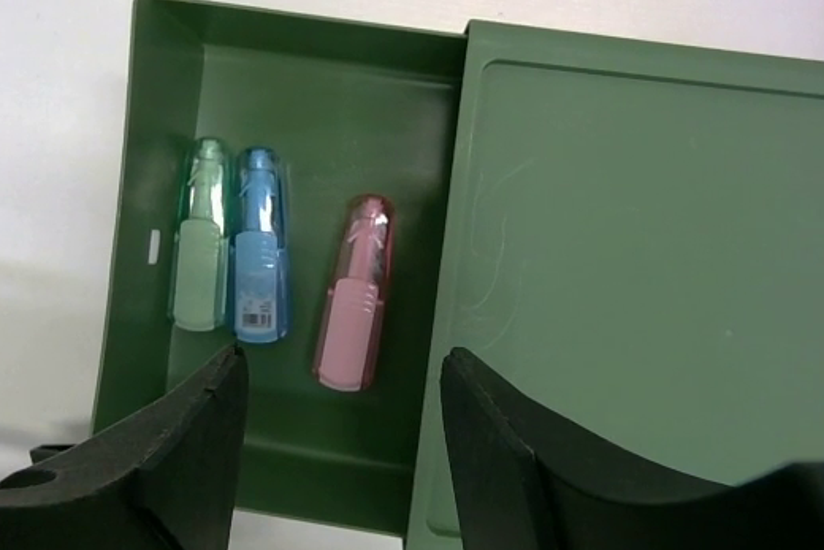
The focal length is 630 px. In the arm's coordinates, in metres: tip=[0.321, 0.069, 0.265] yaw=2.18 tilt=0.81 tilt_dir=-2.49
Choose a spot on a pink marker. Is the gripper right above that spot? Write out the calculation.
Pink marker: pixel (355, 295)
Spot straight below the gripper: (358, 304)
Error right in the image ≈ -0.001 m
Error up in the image ≈ 0.003 m
Image right, in the arm's axes = (cos(yaw), sin(yaw)) = (cos(2.18), sin(2.18)) = (-0.572, 0.820)
Image up, in the arm's axes = (-sin(yaw), cos(yaw)) = (-0.820, -0.572)
Move = error right · image right + error up · image up = -0.001 · (-0.572, 0.820) + 0.003 · (-0.820, -0.572) = (-0.002, -0.003) m
Target = tip + move = (0.321, 0.069) + (-0.002, -0.003) = (0.319, 0.066) m
Distance to move = √((-0.002)² + (-0.003)²) = 0.004 m
Lined up (within 0.02 m)? 0.004 < 0.02, so yes
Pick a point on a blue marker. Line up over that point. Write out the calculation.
Blue marker: pixel (260, 244)
Spot straight below the gripper: (358, 304)
Error right in the image ≈ -0.042 m
Error up in the image ≈ 0.026 m
Image right, in the arm's axes = (cos(yaw), sin(yaw)) = (cos(2.18), sin(2.18)) = (-0.572, 0.820)
Image up, in the arm's axes = (-sin(yaw), cos(yaw)) = (-0.820, -0.572)
Move = error right · image right + error up · image up = -0.042 · (-0.572, 0.820) + 0.026 · (-0.820, -0.572) = (0.003, -0.049) m
Target = tip + move = (0.321, 0.069) + (0.003, -0.049) = (0.324, 0.020) m
Distance to move = √(0.003² + (-0.049)²) = 0.049 m
Lined up before the move (within 0.02 m)? 0.049 ≥ 0.02, so no
